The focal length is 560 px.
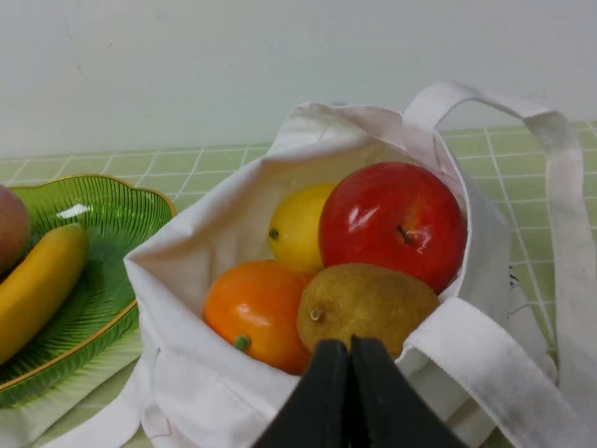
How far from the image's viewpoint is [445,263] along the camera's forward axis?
11.79 inches

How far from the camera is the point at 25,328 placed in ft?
1.23

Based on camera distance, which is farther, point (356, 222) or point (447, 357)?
point (356, 222)

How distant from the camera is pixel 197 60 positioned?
571 millimetres

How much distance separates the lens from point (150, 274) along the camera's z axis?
296 millimetres

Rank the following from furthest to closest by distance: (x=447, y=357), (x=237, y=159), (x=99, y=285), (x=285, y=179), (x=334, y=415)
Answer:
(x=237, y=159), (x=99, y=285), (x=285, y=179), (x=447, y=357), (x=334, y=415)

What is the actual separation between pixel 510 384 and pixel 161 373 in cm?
15.8

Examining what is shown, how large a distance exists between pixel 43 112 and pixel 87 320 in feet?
1.04

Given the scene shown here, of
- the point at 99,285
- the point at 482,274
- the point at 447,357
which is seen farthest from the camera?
the point at 99,285

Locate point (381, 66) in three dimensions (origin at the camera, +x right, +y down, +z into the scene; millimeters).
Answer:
(82, -155, 554)

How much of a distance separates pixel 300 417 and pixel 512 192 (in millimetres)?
430

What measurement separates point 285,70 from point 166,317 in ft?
1.19

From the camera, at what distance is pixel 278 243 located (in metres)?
0.36

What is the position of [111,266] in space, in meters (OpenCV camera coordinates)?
(-0.143, 0.032, 0.442)

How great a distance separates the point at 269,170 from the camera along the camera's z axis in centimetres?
34.1

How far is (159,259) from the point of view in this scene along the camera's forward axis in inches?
12.09

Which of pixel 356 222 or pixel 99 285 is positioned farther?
pixel 99 285

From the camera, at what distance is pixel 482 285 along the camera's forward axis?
0.829ft

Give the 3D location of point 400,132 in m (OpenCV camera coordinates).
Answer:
(0.057, -0.051, 0.311)

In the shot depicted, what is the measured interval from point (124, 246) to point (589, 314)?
337mm

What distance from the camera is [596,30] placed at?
51.1 cm

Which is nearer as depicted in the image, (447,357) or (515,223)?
(447,357)

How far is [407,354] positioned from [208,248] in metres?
0.16
